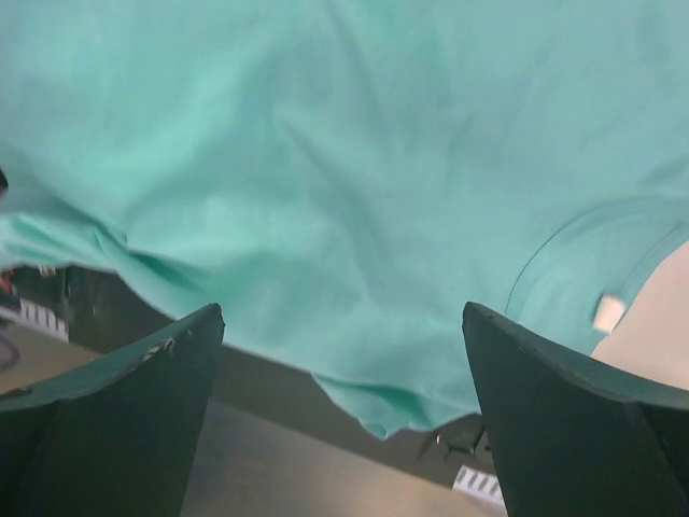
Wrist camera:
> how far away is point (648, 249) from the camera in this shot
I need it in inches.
11.7
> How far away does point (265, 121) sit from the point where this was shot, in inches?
12.6
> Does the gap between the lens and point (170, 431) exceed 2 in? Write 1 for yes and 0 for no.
1
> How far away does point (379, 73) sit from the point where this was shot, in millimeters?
295
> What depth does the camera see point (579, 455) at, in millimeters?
76
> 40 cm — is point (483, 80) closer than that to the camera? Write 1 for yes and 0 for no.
1
